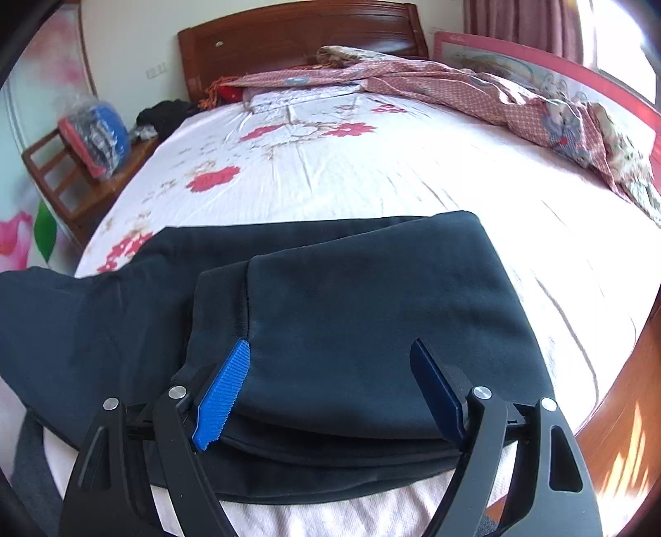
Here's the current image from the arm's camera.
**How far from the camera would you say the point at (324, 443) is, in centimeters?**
~13 centimeters

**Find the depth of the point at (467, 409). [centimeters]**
~6 centimeters

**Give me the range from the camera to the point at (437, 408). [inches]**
~3 inches

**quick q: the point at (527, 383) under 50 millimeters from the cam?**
no

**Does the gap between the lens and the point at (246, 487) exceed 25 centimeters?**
no

